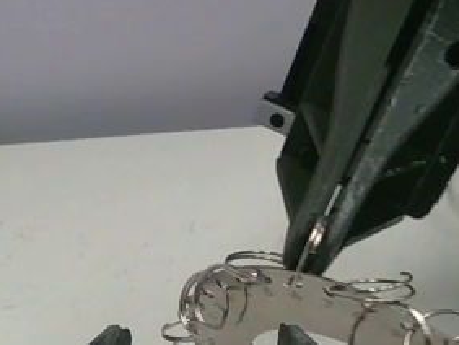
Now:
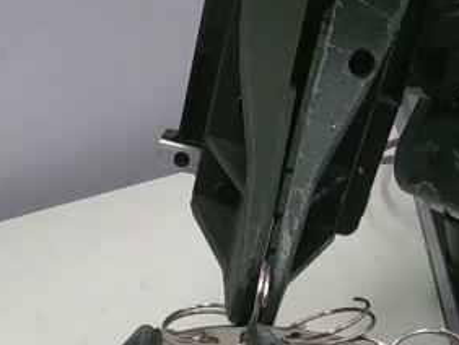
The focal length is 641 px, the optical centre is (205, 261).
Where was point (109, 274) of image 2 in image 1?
[159, 211]
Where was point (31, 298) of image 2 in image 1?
[78, 220]
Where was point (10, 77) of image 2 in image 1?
out of view
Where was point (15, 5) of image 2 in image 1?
out of view
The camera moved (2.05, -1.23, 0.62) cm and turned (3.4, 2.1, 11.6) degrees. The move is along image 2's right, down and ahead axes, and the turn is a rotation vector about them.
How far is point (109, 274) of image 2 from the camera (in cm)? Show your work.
Same point in image 1: (159, 211)
Lens distortion: small
Without the rotation = (159, 211) rotated by (-3.4, -2.1, -11.6) degrees = (130, 261)
Disparity in x = 130 − 109 = 21 px
Pixels from centre = 130 − 205 = -75 px
Depth = (focal length × move right − pixels from centre × move ahead) / disparity = (641 × 2.05 − (-75) × 0.62) / 21 = (1314.05 − (-46.5)) / 21 = 1360.55 / 21 = 64.8 cm
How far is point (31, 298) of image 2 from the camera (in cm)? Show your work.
Same point in image 1: (78, 220)
Lens distortion: small
Without the rotation = (78, 220) rotated by (-3.4, -2.1, -11.6) degrees = (52, 287)
Disparity in x = 52 − 31 = 21 px
Pixels from centre = 52 − 205 = -153 px
Depth = (focal length × move right − pixels from centre × move ahead) / disparity = (641 × 2.05 − (-153) × 0.62) / 21 = (1314.05 − (-94.86)) / 21 = 1408.91 / 21 = 67.1 cm
